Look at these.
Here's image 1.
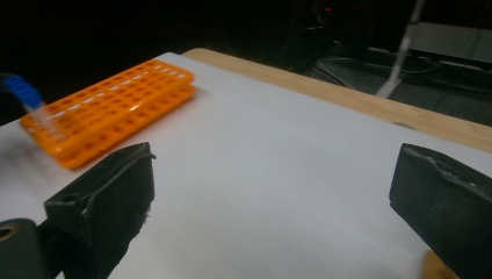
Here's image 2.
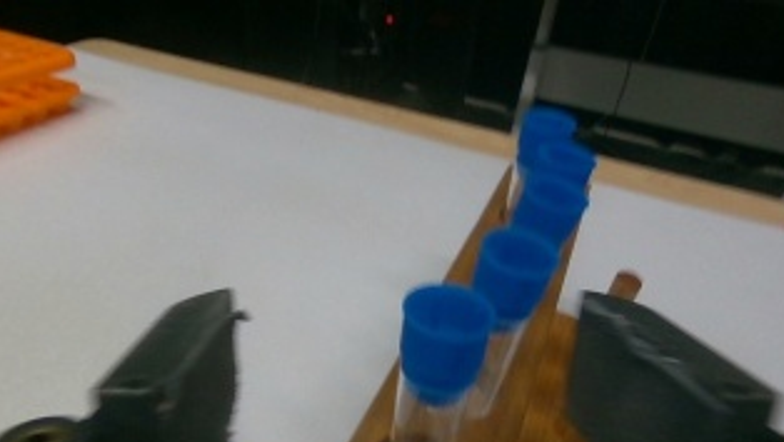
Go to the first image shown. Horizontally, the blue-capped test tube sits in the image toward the left.
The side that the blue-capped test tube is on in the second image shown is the right.
